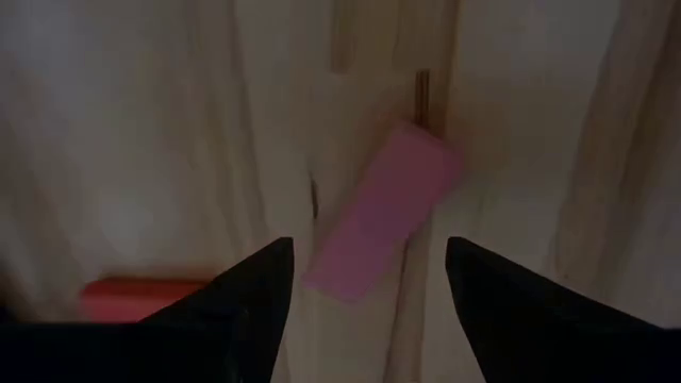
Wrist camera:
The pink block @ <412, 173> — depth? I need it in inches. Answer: Depth: 4.4 inches.
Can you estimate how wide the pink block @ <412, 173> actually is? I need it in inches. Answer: roughly 1.0 inches
